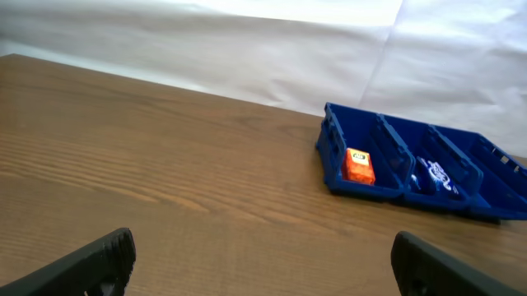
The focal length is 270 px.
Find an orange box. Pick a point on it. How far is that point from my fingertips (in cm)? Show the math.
Where the fingertips would meet: at (258, 247), depth ≈ 9.6 cm
Orange box: at (357, 167), depth ≈ 38.0 cm
Ahead = object depth - fingertip depth = 38.0 - 9.6 = 28.4 cm
Right of the fingertips ≈ 14.3 cm
Down from the fingertips ≈ -0.9 cm
Total distance = √(ahead² + right² + down²) = √(28.4² + 14.3² + (-0.9)²) = 31.8 cm
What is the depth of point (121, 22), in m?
0.558
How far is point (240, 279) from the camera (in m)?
0.257
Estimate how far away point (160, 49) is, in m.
0.578
